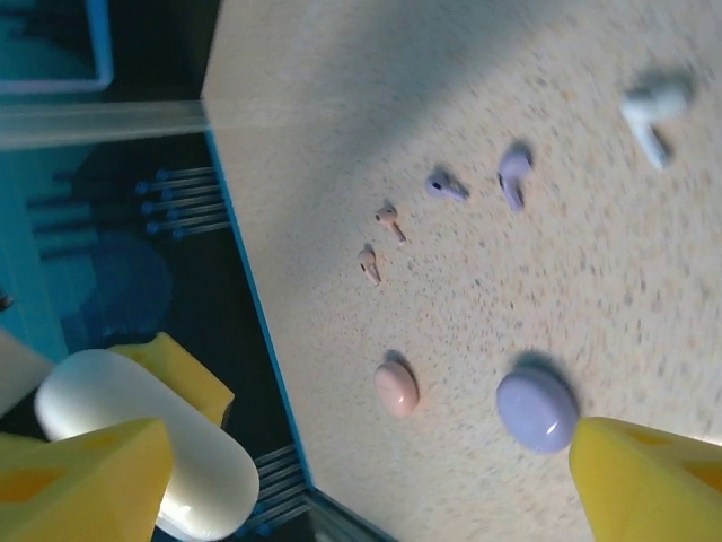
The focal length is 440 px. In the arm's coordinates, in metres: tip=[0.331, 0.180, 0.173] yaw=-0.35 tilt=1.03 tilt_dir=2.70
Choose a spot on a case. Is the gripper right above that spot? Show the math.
Case: pixel (209, 472)
Spot straight below the gripper: right of the image
Gap right in the image: about -0.021 m
Gap up in the image: about -0.012 m
Image right, in the arm's axes = (cos(yaw), sin(yaw)) = (cos(-0.35), sin(-0.35)) = (0.939, -0.343)
Image up, in the arm's axes = (-sin(yaw), cos(yaw)) = (0.343, 0.939)
Move = gap right * image right + gap up * image up = -0.021 * (0.939, -0.343) + (-0.012) * (0.343, 0.939) = (-0.024, -0.004) m
New position = tip + move = (0.331, 0.180) + (-0.024, -0.004) = (0.307, 0.176) m
Distance to move = sqrt((-0.024)^2 + (-0.004)^2) = 0.024 m
Lined up (within 0.02 m)? 0.024 >= 0.02, so no
